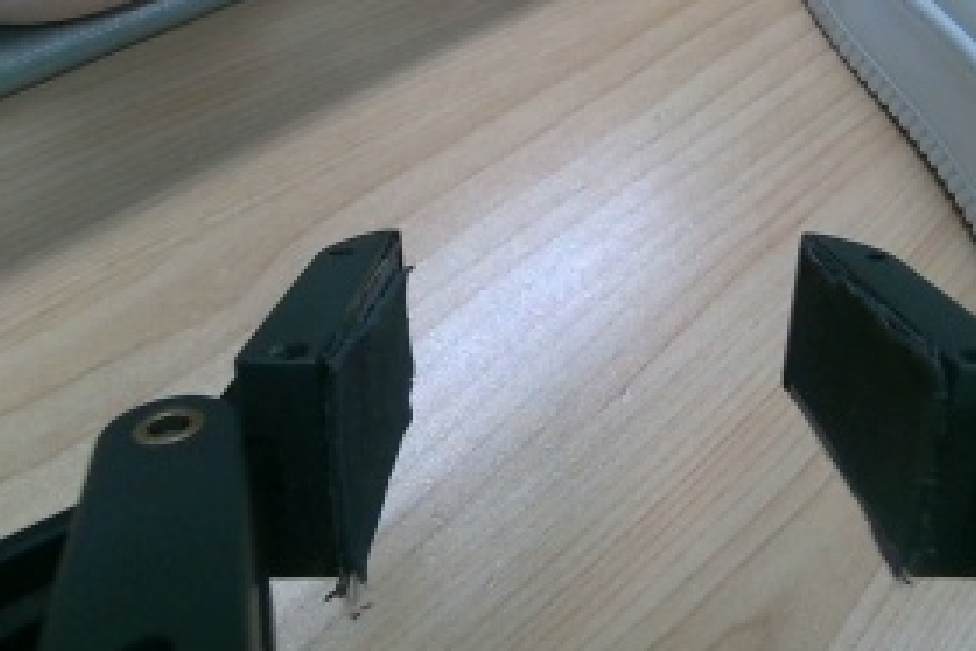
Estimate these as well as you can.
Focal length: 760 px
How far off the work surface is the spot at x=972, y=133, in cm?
About 1.9 cm

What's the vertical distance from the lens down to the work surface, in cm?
About 15.6 cm

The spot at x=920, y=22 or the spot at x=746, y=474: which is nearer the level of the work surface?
The spot at x=746, y=474

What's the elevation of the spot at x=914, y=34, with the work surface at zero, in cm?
About 2.3 cm

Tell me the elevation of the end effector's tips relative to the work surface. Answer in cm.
About 6.6 cm

